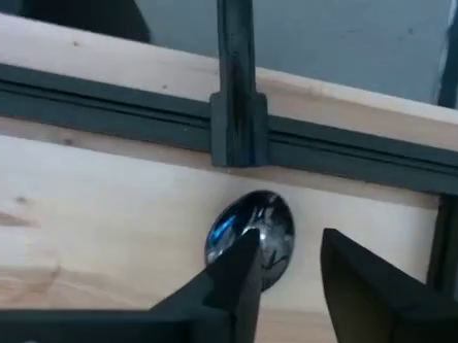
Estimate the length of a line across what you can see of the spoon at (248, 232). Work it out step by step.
Real span: about 3.6 cm
Opposite edges: (217, 217), (291, 252)
Span in pixels = sqrt((291 - 217)^2 + (252 - 217)^2) = 82 px
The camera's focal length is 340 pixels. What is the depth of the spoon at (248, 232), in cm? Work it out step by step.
Depth = focal length * real span / span in pixels = 340 * 3.6 / 82 = 14.9 cm
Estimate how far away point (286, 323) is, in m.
0.16
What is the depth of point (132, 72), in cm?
15.2
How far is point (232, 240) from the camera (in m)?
0.15
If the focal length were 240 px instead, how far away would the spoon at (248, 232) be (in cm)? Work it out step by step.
Depth = focal length * real span / span in pixels = 240 * 3.6 / 82 = 10.5 cm
